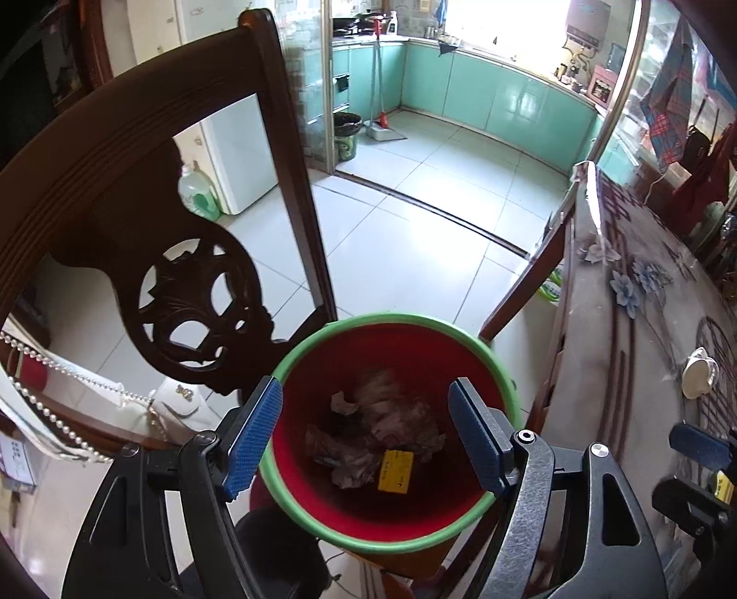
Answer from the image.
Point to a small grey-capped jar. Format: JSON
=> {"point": null}
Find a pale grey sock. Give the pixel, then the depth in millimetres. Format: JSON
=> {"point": null, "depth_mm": null}
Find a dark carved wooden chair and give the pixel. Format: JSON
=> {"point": [194, 295]}
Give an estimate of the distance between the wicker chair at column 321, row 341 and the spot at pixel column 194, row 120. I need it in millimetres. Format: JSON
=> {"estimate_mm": null}
